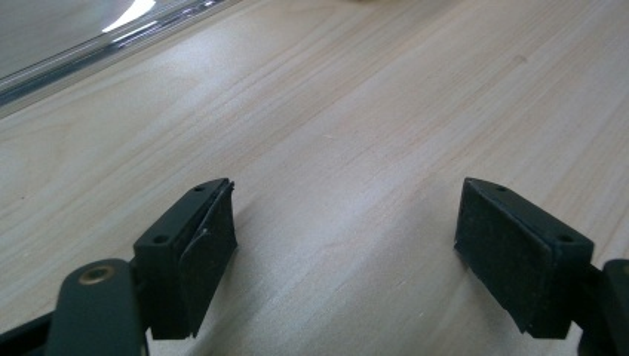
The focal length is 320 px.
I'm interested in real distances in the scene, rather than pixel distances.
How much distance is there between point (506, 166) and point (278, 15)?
0.418 feet

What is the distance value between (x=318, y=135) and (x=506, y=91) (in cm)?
8.7

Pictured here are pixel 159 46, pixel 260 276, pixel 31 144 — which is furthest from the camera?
pixel 159 46

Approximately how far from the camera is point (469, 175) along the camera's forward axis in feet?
0.394

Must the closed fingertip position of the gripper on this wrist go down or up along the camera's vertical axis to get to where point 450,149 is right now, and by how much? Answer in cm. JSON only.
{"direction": "up", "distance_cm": 1.9}

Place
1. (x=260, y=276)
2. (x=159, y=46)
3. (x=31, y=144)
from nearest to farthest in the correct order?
1. (x=260, y=276)
2. (x=31, y=144)
3. (x=159, y=46)

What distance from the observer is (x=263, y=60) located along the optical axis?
14.7cm

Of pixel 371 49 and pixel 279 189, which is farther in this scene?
pixel 371 49

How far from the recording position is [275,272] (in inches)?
4.02

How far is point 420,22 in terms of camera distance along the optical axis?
0.162 meters

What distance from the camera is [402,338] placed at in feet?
0.306

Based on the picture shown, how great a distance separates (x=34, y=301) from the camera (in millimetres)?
97

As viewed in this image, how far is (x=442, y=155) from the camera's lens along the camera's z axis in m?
0.124

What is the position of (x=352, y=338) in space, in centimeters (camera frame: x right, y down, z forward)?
(1.1, 4.7, 9.3)

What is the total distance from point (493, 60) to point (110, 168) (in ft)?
0.560

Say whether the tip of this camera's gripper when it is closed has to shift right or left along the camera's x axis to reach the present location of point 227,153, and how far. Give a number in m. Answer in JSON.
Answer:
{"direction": "left", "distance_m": 0.043}

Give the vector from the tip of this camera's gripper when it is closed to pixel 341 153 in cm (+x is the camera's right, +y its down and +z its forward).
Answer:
(0.1, -1.7, 1.0)

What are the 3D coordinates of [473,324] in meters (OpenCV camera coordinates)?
(0.047, 0.044, 0.095)

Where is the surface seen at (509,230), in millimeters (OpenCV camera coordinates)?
(42, 11, 68)

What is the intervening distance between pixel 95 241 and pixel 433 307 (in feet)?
0.364

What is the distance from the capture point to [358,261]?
104 mm

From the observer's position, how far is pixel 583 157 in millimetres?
124

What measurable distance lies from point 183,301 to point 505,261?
0.224ft

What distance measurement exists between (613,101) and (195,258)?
0.581 ft

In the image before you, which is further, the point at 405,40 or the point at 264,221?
the point at 405,40

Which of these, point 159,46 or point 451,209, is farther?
point 159,46

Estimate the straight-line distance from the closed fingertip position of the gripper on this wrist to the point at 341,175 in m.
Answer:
0.010
